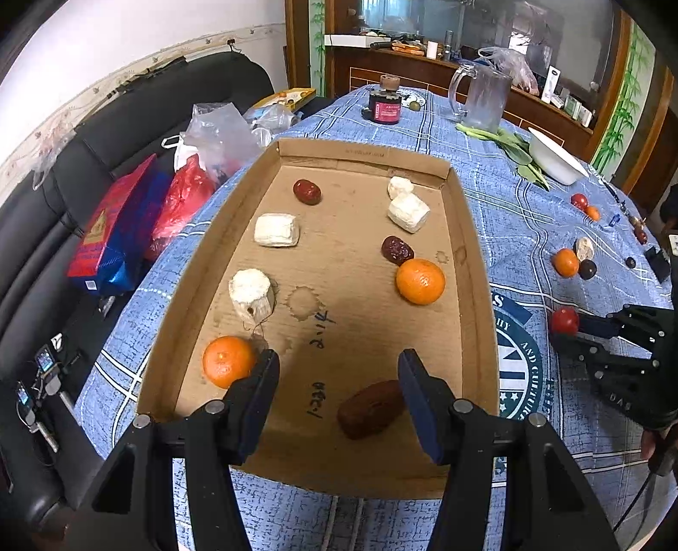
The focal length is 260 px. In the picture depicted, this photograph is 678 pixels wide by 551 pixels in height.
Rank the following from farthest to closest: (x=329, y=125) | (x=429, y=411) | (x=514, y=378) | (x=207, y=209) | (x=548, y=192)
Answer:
(x=329, y=125)
(x=548, y=192)
(x=207, y=209)
(x=514, y=378)
(x=429, y=411)

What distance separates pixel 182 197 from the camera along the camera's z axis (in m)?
0.54

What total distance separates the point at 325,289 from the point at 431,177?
0.19 metres

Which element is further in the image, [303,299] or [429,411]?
[303,299]

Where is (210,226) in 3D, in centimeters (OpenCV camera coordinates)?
(-9.9, -3.8, 18.4)

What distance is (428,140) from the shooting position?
0.37m

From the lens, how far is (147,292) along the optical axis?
7.24 inches

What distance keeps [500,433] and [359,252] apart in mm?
175

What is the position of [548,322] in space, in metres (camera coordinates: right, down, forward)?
(0.195, 0.042, 0.186)

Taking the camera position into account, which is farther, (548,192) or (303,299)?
(548,192)

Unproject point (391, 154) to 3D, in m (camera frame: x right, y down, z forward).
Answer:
(0.057, -0.134, 0.266)

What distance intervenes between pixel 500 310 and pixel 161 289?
0.28m

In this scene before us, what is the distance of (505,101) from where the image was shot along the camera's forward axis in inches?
13.65

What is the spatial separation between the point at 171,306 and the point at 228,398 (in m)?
0.10

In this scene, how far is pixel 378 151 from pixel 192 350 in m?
0.26

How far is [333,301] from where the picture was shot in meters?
0.19

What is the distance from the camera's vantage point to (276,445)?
5.15 inches

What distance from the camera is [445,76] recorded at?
73.6 centimetres

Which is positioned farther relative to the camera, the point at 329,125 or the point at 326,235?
the point at 329,125

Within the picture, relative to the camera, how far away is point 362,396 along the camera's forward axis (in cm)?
13.4

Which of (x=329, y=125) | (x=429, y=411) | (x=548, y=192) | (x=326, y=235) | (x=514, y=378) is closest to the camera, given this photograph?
(x=429, y=411)

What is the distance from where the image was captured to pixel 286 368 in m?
0.16

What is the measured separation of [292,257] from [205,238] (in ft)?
0.23
